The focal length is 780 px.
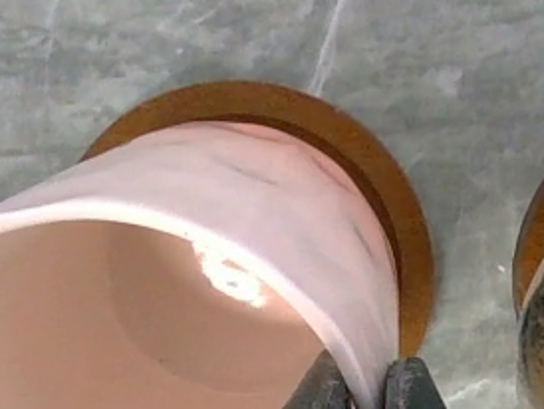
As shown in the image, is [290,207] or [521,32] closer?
[290,207]

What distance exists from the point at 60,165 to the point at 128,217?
13.0cm

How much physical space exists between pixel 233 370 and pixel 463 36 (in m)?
0.112

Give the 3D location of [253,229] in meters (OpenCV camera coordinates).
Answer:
(-0.003, 0.004, 0.127)

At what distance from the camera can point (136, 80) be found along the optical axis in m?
0.238

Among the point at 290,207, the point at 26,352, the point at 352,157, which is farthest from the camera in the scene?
the point at 352,157

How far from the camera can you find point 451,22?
22.0 cm

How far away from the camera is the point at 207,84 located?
0.724 ft

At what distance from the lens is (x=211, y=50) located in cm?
23.3

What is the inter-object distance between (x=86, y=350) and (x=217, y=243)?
0.259 ft

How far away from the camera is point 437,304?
0.747 ft

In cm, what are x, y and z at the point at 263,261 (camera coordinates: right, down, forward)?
(-0.1, 0.9, 11.9)

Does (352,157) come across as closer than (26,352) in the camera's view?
No

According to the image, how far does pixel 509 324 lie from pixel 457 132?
0.195 feet

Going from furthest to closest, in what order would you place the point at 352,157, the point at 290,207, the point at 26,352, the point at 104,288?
1. the point at 352,157
2. the point at 104,288
3. the point at 26,352
4. the point at 290,207

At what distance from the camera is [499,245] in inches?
8.80

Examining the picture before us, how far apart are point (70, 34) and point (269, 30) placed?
0.057 m

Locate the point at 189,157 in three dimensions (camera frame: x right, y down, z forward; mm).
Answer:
(-14, -8, 147)

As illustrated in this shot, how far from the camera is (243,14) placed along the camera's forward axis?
231 millimetres

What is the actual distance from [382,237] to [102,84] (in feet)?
0.319

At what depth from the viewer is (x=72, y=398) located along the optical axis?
0.584 feet

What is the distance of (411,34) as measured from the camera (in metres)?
0.222

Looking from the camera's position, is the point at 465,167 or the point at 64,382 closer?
the point at 64,382
